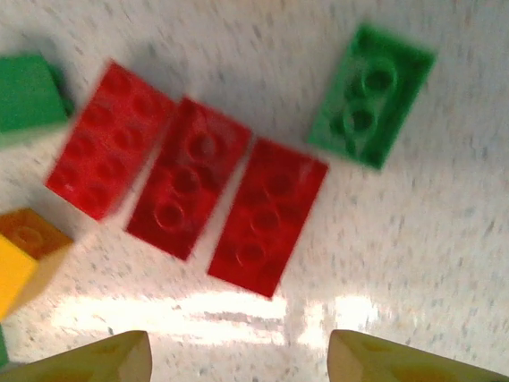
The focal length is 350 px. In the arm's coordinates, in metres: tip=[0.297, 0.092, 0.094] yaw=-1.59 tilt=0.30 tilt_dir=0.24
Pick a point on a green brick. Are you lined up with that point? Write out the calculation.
Green brick: at (371, 94)
Spot straight below the gripper: (249, 273)
Offset right in the picture ≈ 0.049 m
Offset up in the picture ≈ 0.075 m
Picture right, in the arm's axes = (cos(yaw), sin(yaw)) = (cos(-1.59), sin(-1.59)) = (-0.019, -1.000)
Picture up, in the arm's axes = (-sin(yaw), cos(yaw)) = (1.000, -0.019)
Move = offset right × picture right + offset up × picture up = 0.049 × (-0.019, -1.000) + 0.075 × (1.000, -0.019) = (0.074, -0.050) m
Target = tip + move = (0.297, 0.092) + (0.074, -0.050) = (0.371, 0.042) m
Distance to move = √(0.074² + (-0.050)²) = 0.089 m
Lined up (within 0.02 m)? 0.089 ≥ 0.02, so no
